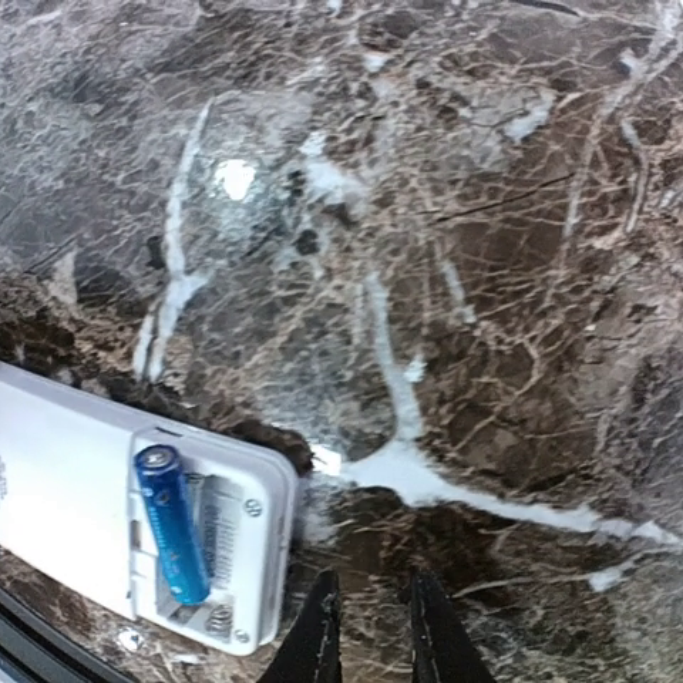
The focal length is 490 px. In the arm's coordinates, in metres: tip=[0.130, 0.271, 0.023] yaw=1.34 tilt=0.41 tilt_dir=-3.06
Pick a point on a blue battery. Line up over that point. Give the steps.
Blue battery: at (157, 463)
Going straight down, the gripper lands at: (383, 559)
Gap right in the image: about -0.044 m
Gap up in the image: about 0.028 m
Image right, in the arm's axes = (cos(yaw), sin(yaw)) = (cos(1.34), sin(1.34)) = (0.229, 0.973)
Image up, in the arm's axes = (-sin(yaw), cos(yaw)) = (-0.973, 0.229)
Move = gap right * image right + gap up * image up = -0.044 * (0.229, 0.973) + 0.028 * (-0.973, 0.229) = (-0.037, -0.036) m
Target = tip + move = (0.130, 0.271) + (-0.037, -0.036) = (0.093, 0.235) m
Length of the move = sqrt((-0.037)^2 + (-0.036)^2) = 0.052 m
Lined up before moving (within 0.02 m)? 0.052 >= 0.02, so no
